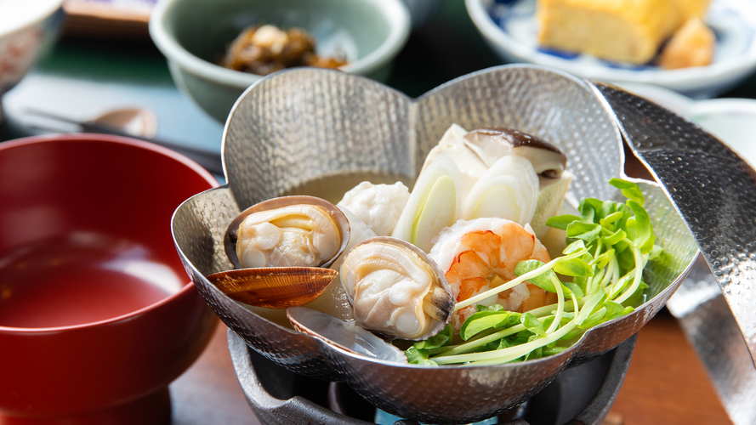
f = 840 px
[request] How wide is the shrimp where the fingers would close on it? Reply in plain English.
[reply] The width across the shrimp works out to 4.7 centimetres.
[request] Please, the length of the open clam shell located at x=274, y=286? Reply in plain English.
[reply] The length of the open clam shell located at x=274, y=286 is about 4.5 centimetres.
[request] Which is nearer to us in this shot, the open clam shell located at x=274, y=286 or the chopsticks? Reply in plain English.
[reply] In the comparison between the open clam shell located at x=274, y=286 and the chopsticks, the closer to the camera is the open clam shell.
